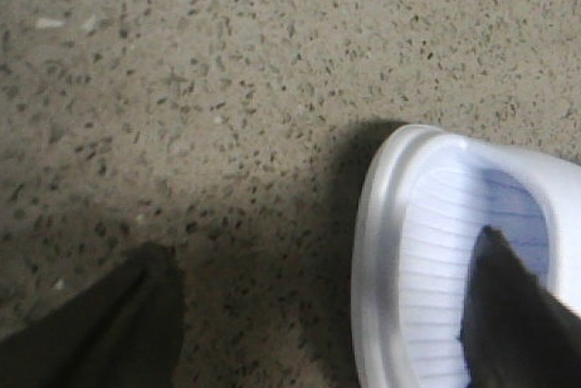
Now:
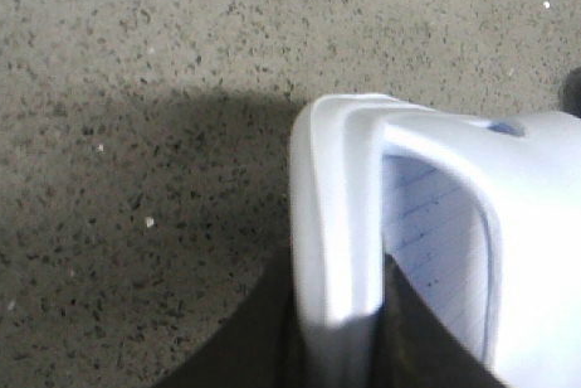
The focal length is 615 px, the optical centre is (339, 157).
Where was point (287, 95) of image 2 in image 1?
out of view
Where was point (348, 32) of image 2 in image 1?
out of view
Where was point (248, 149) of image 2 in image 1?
hidden
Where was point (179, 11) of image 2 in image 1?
[534, 111]
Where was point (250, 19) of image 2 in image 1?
[580, 127]
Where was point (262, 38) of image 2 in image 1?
out of view
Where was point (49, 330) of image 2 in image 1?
out of view
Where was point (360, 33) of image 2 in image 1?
out of view
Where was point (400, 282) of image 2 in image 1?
on the gripper
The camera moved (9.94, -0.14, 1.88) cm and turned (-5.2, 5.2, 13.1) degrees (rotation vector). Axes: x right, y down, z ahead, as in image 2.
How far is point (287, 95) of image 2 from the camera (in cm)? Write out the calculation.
In image 1: out of view, so can't triangulate
Depth ~ 23.7 cm
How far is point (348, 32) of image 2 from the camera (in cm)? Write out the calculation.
In image 1: out of view, so can't triangulate
Depth ~ 26.3 cm
